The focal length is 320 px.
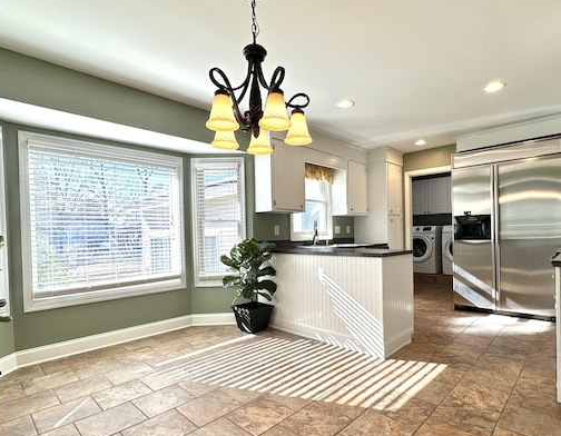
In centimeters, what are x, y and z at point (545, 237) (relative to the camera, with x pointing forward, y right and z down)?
(356, 309, 23)

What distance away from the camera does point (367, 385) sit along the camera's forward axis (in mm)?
2213

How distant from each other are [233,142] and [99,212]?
196 centimetres

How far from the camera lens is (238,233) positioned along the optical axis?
396cm

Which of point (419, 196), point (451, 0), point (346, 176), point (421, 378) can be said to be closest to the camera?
point (451, 0)

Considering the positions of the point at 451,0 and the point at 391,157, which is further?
the point at 391,157

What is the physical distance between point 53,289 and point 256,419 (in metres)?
2.34

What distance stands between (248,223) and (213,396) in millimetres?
2165

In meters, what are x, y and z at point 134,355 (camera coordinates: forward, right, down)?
(2.98, -1.37, 1.30)

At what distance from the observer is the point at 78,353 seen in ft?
10.1

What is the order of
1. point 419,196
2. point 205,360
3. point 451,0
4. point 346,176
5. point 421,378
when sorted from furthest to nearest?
point 419,196
point 346,176
point 205,360
point 421,378
point 451,0

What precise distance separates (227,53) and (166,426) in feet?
8.39

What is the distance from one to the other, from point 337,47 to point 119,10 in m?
1.43

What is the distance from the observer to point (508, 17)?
2055mm

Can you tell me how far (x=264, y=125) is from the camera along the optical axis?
6.07ft

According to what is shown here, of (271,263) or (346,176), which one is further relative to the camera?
(346,176)

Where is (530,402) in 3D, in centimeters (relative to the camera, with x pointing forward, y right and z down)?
(189, 160, 118)

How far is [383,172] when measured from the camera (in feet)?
16.8

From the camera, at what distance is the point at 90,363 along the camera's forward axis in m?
2.83

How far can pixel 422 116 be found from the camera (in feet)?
12.4

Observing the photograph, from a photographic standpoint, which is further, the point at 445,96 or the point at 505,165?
the point at 505,165

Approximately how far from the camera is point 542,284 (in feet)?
11.8

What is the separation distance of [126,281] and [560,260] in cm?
371
